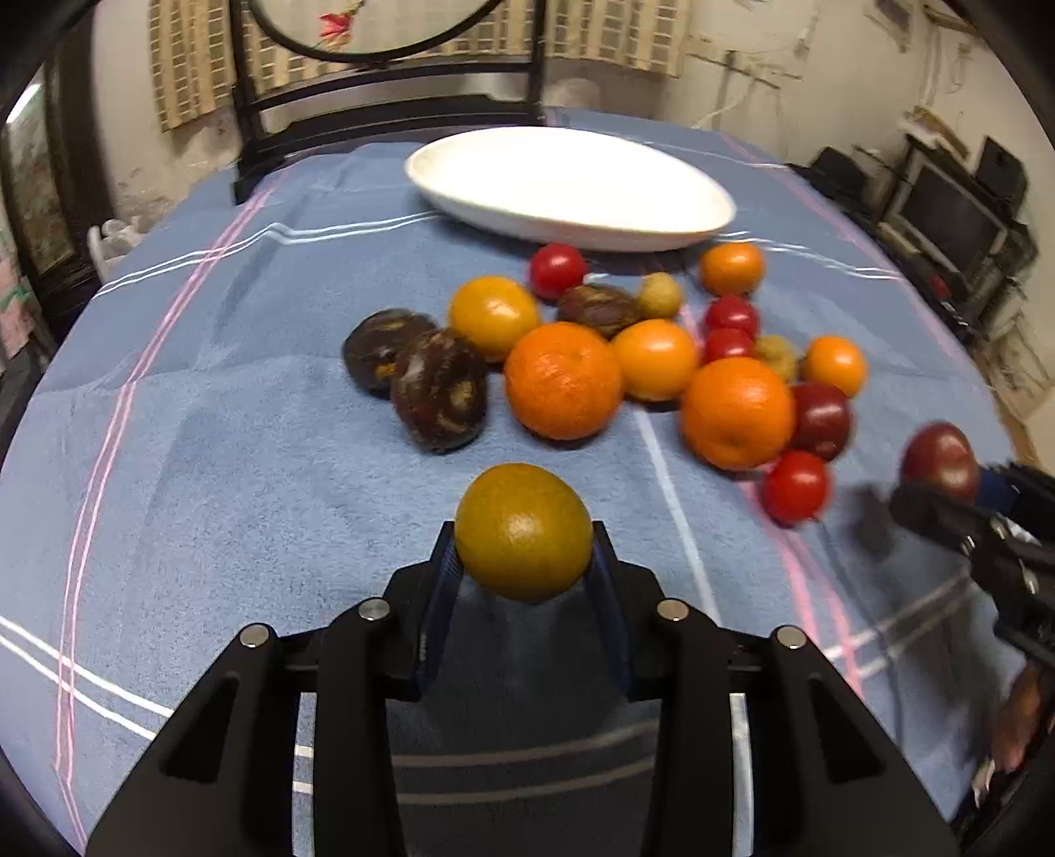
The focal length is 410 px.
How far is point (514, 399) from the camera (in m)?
0.144
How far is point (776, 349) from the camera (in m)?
0.167
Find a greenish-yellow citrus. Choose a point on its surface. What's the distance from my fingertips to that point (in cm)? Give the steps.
Where the fingertips would meet: at (520, 539), depth ≈ 13.1 cm
Greenish-yellow citrus: at (525, 531), depth ≈ 9.7 cm
Forward = object depth - fingertip depth = 9.7 - 13.1 = -3.4 cm
Right of the fingertips ≈ 0.1 cm
Down from the fingertips ≈ -1.1 cm
Total distance = √(forward² + right² + down²) = √((-3.4)² + 0.1² + (-1.1)²) = 3.6 cm
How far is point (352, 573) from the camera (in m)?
0.121
